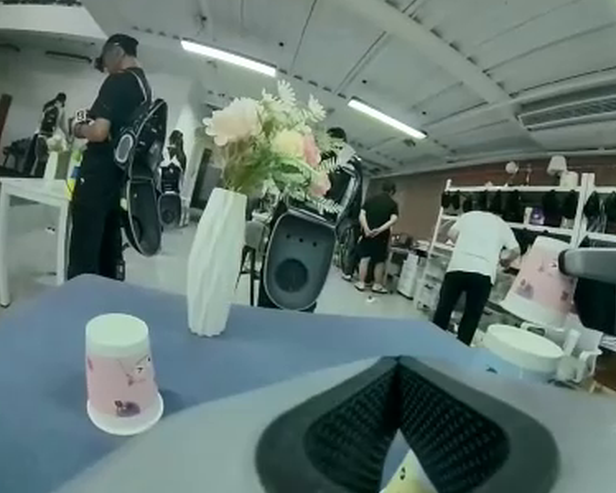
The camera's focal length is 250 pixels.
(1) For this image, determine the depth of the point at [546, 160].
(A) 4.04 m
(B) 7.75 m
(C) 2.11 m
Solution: (C) 2.11 m
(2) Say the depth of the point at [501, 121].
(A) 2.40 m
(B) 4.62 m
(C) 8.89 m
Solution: (A) 2.40 m
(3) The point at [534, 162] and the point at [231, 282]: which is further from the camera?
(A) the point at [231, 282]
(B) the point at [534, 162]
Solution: (B) the point at [534, 162]
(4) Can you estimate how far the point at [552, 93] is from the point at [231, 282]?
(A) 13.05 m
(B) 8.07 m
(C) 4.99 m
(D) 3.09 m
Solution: (D) 3.09 m
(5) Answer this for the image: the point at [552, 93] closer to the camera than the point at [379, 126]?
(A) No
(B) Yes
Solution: (B) Yes
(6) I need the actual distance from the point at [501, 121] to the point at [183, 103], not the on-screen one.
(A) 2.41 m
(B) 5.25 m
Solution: (B) 5.25 m
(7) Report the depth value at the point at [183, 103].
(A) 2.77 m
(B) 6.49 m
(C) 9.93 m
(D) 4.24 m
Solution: (D) 4.24 m
